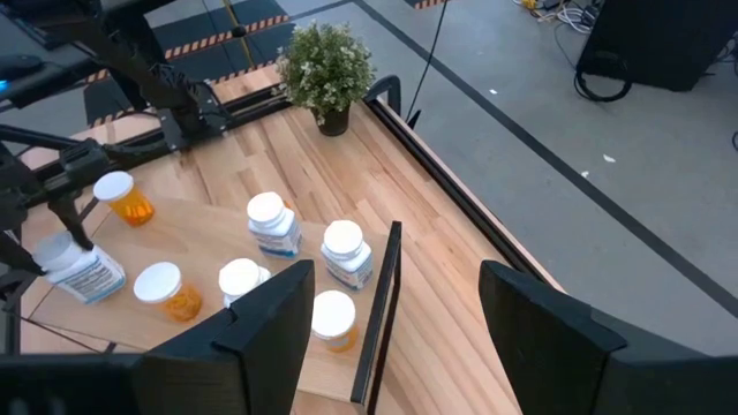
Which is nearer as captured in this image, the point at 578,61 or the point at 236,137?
the point at 236,137

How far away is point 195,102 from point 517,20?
260.6 cm

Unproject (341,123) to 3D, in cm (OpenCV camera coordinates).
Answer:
(-5.0, -17.7, 78.0)

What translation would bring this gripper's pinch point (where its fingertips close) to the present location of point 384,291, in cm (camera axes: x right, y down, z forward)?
(0.9, 6.8, 28.8)

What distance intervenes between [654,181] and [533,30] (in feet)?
4.528

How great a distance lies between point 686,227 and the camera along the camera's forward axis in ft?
5.182

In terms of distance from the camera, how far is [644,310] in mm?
1391

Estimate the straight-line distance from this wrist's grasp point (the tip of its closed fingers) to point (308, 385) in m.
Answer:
0.319

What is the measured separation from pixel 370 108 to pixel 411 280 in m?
0.429

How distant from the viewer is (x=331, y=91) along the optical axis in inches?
25.98

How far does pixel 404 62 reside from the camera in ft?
7.893

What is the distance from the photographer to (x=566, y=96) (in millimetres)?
2115

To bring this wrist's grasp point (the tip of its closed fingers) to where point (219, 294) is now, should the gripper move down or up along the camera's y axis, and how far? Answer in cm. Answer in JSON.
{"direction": "down", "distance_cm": 8.2}

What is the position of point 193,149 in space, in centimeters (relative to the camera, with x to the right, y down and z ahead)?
(-37.2, -12.9, 80.3)

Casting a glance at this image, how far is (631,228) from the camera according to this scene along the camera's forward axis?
159.3 centimetres

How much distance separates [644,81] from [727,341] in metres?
1.425

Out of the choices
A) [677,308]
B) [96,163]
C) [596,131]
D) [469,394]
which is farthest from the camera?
[596,131]

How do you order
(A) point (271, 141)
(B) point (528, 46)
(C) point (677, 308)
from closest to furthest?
(A) point (271, 141) < (C) point (677, 308) < (B) point (528, 46)

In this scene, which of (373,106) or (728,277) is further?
(728,277)

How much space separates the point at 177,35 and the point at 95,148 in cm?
282.8

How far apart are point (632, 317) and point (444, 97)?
1434 mm

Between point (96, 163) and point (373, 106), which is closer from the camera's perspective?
point (96, 163)

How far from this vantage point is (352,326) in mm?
348

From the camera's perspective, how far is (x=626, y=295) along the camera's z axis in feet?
4.678

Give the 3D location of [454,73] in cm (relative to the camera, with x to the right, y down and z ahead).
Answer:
(55.1, -84.4, 231.7)

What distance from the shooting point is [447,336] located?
0.541 m

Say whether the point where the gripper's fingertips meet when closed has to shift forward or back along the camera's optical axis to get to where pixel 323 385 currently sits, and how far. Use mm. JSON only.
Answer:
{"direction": "forward", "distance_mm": 266}
